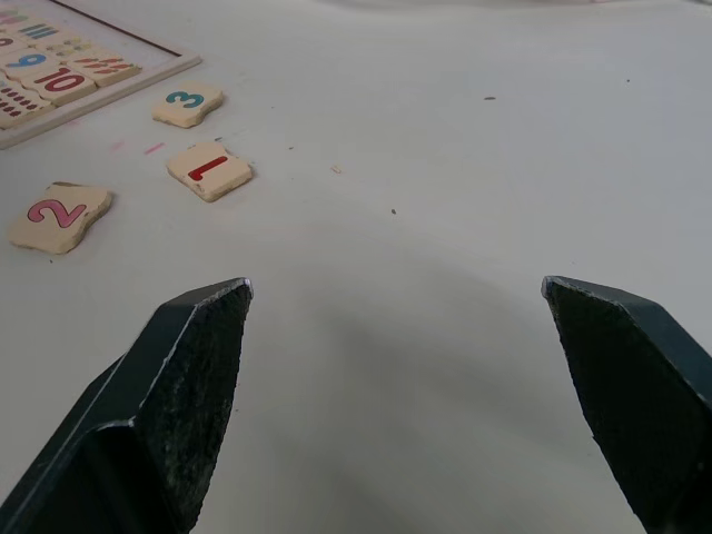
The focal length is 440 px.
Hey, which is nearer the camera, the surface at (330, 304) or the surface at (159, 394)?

the surface at (159, 394)

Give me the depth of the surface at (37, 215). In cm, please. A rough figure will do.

18cm

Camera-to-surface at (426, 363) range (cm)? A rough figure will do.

14cm

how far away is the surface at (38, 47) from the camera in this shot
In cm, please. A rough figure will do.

28cm

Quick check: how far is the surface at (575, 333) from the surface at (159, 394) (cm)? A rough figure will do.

8cm

